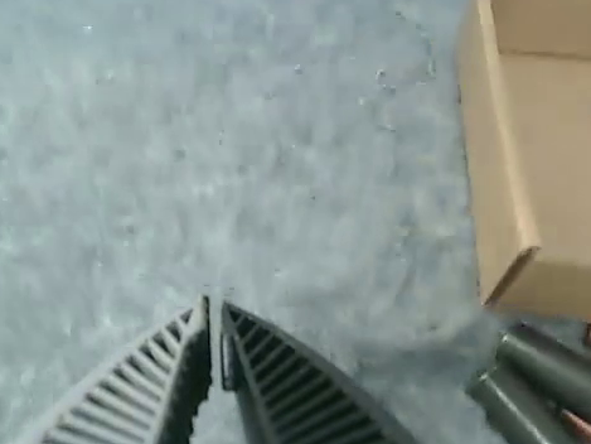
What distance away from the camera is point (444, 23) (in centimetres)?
30.5

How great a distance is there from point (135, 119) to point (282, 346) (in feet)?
0.609

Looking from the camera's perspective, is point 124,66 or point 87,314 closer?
point 87,314

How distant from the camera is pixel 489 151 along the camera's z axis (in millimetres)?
227

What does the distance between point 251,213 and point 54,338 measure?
8.9 cm

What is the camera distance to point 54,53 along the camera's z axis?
29.3cm

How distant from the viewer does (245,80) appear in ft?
0.921

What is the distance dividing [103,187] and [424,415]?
0.157 meters

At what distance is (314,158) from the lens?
25.2cm

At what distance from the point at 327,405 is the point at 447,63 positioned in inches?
9.18

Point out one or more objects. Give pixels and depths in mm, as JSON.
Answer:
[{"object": "box", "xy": [579, 175], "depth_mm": 255}]

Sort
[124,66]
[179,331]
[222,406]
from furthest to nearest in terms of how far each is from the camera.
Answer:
[124,66] > [222,406] > [179,331]

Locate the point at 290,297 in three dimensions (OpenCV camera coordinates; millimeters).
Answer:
(-2, 28, 213)

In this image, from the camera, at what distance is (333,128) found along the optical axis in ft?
0.861

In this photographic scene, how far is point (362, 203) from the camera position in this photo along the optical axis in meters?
0.239

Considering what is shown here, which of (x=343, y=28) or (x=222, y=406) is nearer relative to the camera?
(x=222, y=406)

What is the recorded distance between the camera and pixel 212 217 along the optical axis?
0.234 meters

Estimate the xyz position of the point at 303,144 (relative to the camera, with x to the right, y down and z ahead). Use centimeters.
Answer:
(0.3, -3.5, 25.7)
